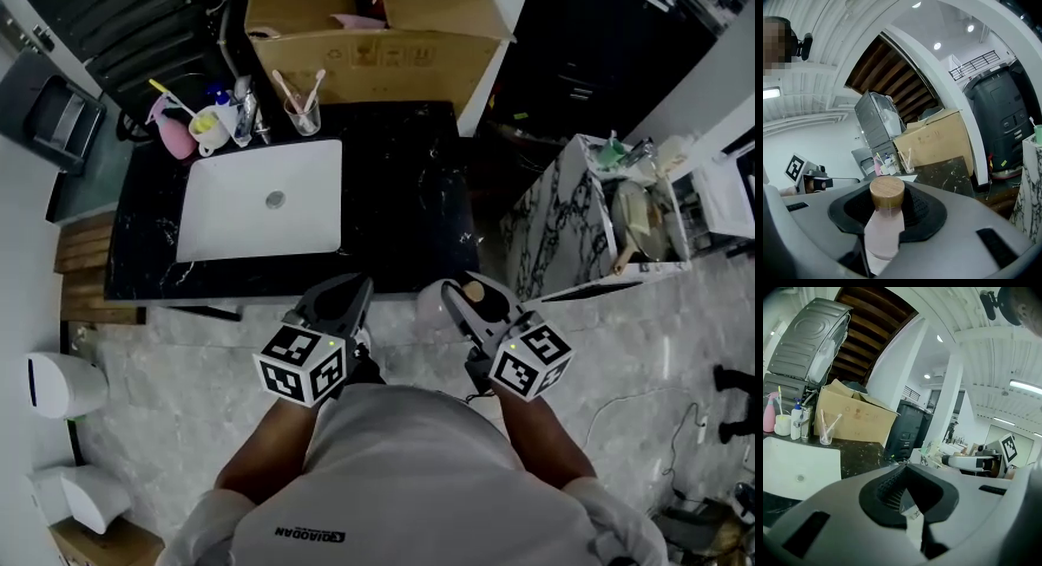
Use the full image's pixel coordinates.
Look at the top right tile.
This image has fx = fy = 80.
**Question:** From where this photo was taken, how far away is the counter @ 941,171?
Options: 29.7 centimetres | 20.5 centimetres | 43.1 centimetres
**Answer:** 43.1 centimetres

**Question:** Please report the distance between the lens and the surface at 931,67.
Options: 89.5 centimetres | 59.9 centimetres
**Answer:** 59.9 centimetres

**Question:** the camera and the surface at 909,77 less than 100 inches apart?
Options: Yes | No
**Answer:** Yes

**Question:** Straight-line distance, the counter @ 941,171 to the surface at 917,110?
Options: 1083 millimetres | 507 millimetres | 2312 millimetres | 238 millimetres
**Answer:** 2312 millimetres

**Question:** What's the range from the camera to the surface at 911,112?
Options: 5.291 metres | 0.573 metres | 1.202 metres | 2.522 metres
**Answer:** 2.522 metres

